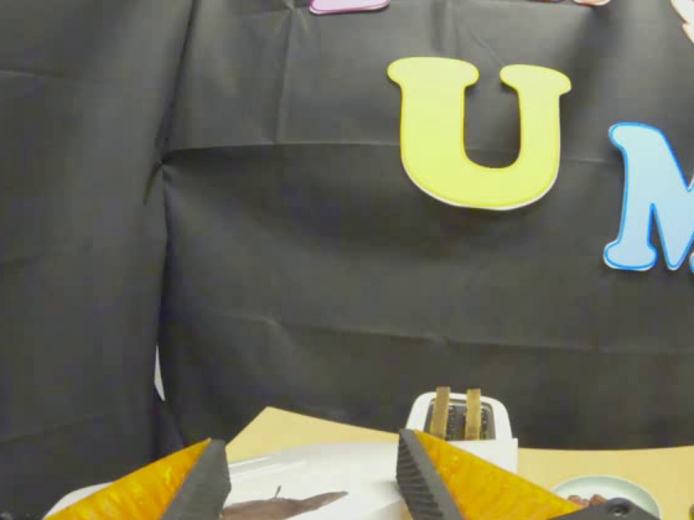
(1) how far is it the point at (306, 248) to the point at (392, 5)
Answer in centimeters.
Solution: 65.7
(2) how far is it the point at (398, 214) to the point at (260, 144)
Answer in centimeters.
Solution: 34.9
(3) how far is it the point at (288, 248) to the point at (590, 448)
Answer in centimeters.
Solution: 82.7
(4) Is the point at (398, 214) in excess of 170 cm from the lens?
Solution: No
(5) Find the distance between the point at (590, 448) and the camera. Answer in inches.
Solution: 25.1
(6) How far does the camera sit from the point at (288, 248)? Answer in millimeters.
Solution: 799
